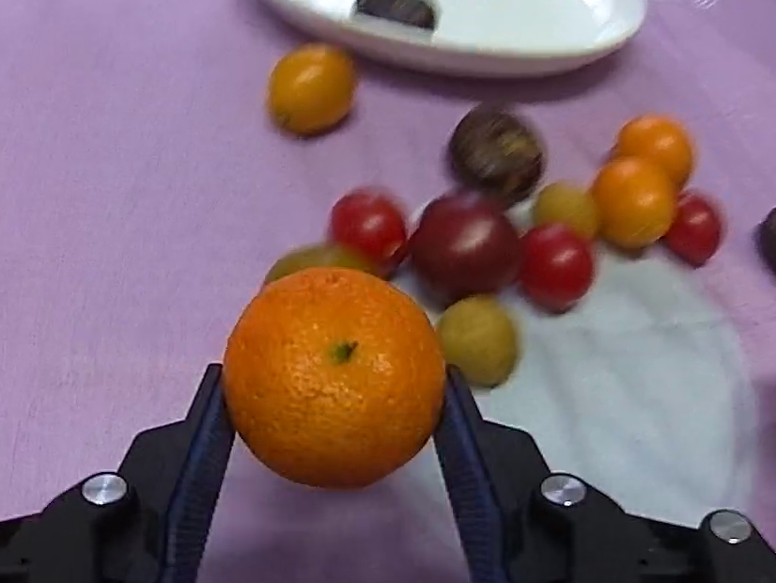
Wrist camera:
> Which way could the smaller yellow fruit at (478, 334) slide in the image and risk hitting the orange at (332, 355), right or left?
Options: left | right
left
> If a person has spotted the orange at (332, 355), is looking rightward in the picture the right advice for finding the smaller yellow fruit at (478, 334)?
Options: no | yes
yes
